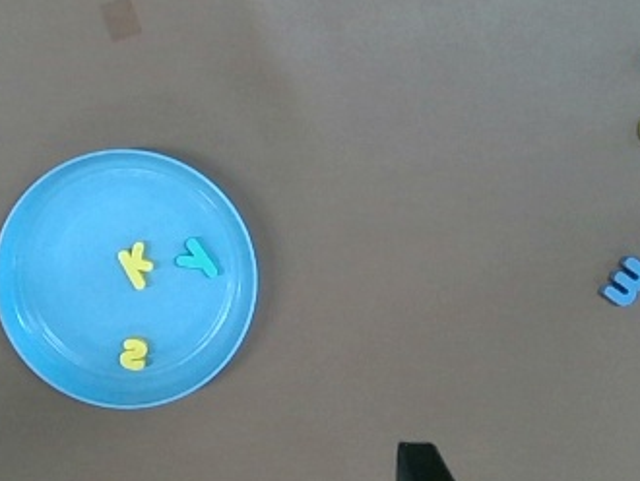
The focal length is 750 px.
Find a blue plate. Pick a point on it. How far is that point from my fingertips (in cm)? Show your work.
Where the fingertips would meet: pixel (178, 459), depth ≈ 16.4 cm
Blue plate: pixel (70, 303), depth ≈ 58.4 cm
Ahead = object depth − fingertip depth = 58.4 − 16.4 = 42.0 cm
Right of the fingertips ≈ -11.0 cm
Down from the fingertips ≈ 3.7 cm
Distance = √(ahead² + right² + down²) = √(42.0² + (-11.0)² + 3.7²) = 43.6 cm
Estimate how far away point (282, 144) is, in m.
0.58
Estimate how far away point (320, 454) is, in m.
0.60
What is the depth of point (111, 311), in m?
0.58
